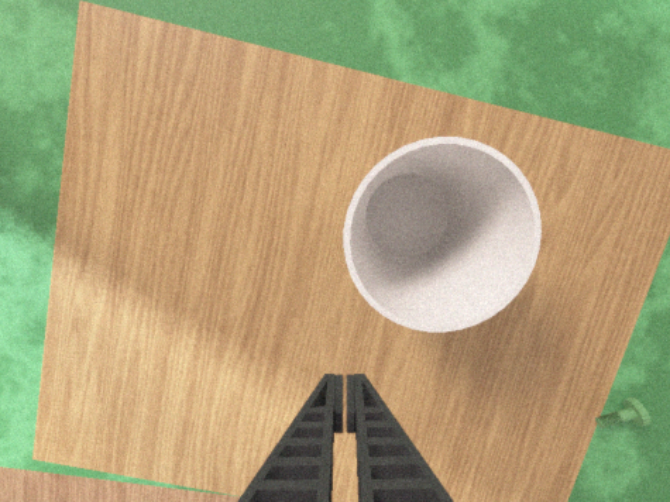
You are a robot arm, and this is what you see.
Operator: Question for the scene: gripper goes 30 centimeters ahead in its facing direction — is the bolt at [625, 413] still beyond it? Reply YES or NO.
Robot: NO
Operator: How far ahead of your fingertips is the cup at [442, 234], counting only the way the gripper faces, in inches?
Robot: approx. 6.2 inches
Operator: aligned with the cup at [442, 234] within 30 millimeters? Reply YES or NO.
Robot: NO
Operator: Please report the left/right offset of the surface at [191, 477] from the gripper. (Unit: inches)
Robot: left by 4.8 inches
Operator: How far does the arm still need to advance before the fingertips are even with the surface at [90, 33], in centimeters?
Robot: approx. 16.1 centimeters
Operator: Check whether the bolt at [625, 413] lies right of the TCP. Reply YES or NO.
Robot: YES
